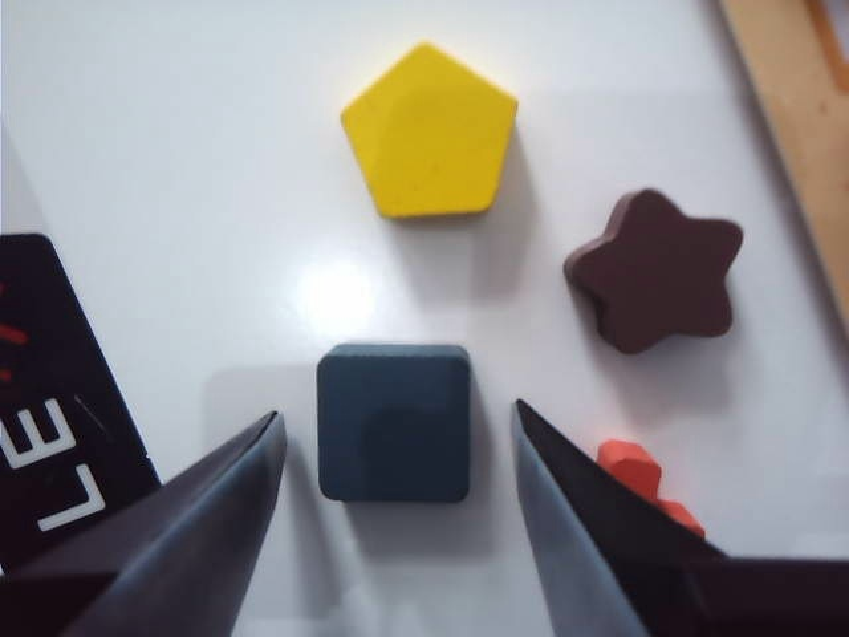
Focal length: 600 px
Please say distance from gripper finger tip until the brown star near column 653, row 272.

around 2.5 inches

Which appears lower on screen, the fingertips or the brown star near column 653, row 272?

the fingertips

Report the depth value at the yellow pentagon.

around 4.7 inches

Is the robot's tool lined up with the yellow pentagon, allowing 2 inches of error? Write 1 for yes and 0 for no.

0

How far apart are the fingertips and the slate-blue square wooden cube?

around 0.5 inches

